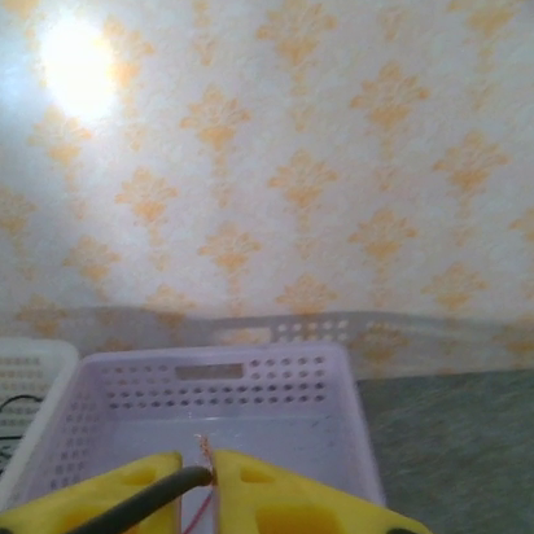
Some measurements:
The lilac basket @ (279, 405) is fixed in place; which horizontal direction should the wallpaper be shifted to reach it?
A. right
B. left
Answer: A
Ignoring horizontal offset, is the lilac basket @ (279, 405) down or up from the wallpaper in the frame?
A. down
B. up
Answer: A
